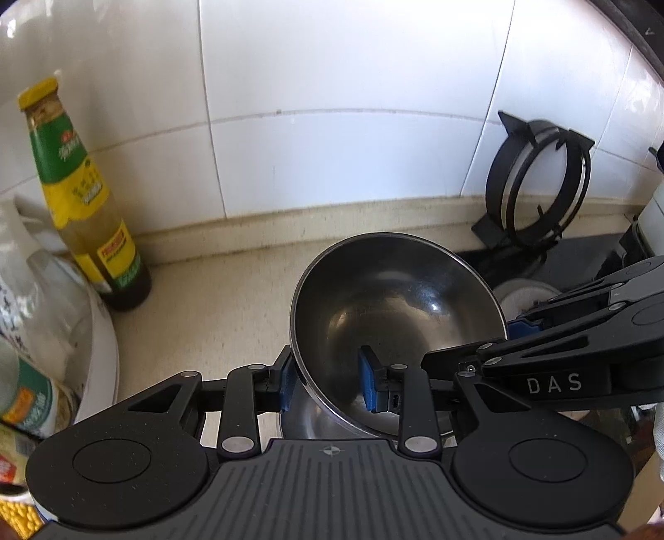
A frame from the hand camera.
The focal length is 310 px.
(1) Now find how far pixel (326, 150) is from pixel (220, 91). Use centimetres.
Solution: 13.0 centimeters.
(2) How far is pixel (555, 84) away from pixel (218, 398)? Use centimetres.
Solution: 50.7 centimeters.
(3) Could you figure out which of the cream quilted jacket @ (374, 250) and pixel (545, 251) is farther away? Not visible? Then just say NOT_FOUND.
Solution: NOT_FOUND
(4) Along the viewing direction, how far away is the steel bowl @ (394, 316)? Use centimetres. Not visible? Then just say NOT_FOUND.
Solution: 17.3 centimeters.
